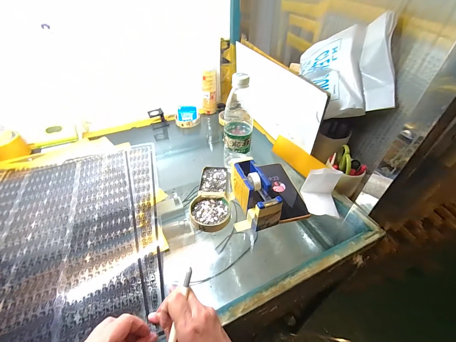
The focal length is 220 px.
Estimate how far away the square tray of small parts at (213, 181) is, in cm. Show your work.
Edges: (213, 166), (213, 196)
Physical size ≈ 6.8 cm
Size in pixels = 196 - 166 = 30 px
Distance from the camera = focal length · physical size / size in pixels = 220 · 6.8 / 30 = 49.9 cm
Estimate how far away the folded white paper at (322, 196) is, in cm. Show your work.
Edges: (320, 168), (320, 215)
Physical size ≈ 9.5 cm
Size in pixels = 215 - 168 = 47 px
Distance from the camera = focal length · physical size / size in pixels = 220 · 9.5 / 47 = 44.5 cm
